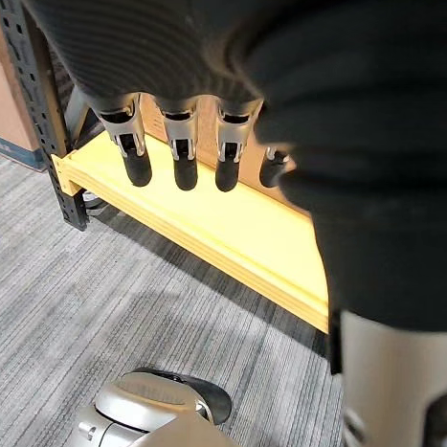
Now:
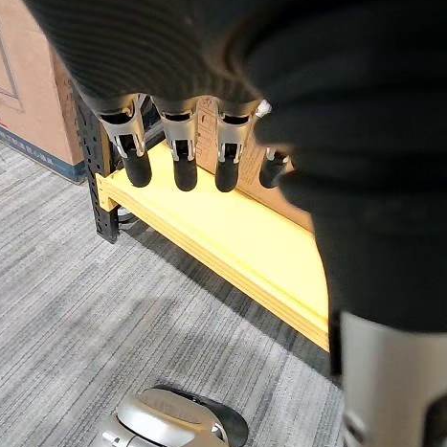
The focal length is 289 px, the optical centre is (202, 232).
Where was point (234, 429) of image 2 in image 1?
[217, 403]
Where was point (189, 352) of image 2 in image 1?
[168, 333]
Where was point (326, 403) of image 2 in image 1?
[307, 371]
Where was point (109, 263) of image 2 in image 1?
[80, 251]
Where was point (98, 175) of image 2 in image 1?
[54, 157]
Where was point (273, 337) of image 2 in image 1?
[252, 311]
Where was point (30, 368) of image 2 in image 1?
[3, 362]
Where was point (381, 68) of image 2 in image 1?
on the gripper
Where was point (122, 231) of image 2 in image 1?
[91, 217]
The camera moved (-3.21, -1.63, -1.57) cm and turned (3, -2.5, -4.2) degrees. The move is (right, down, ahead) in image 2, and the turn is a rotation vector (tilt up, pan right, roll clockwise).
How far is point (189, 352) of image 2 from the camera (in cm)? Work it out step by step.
In image 1: (168, 333)
Lens distortion: small
Without the rotation = (168, 333) rotated by (-3, 2.5, 4.2) degrees = (172, 347)
Shift in x = 172 − 189 = -17 px
Pixels from centre = 172 − 202 = -30 px
Depth = (focal length × move right − pixels from centre × move ahead) / shift = (289 × (-3.21) − (-30) × (-1.57)) / (-17) = (-927.69 − 47.1) / (-17) = -974.79 / (-17) = 57.3 cm
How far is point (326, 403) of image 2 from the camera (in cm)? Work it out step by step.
In image 1: (307, 371)
Lens distortion: small
Without the rotation = (307, 371) rotated by (-3, 2.5, 4.2) degrees = (313, 401)
Shift in x = 313 − 326 = -13 px
Pixels from centre = 313 − 202 = 111 px
Depth = (focal length × move right − pixels from centre × move ahead) / shift = (289 × (-3.21) − 111 × (-1.57)) / (-13) = (-927.69 − (-174.27)) / (-13) = -753.42 / (-13) = 58.0 cm
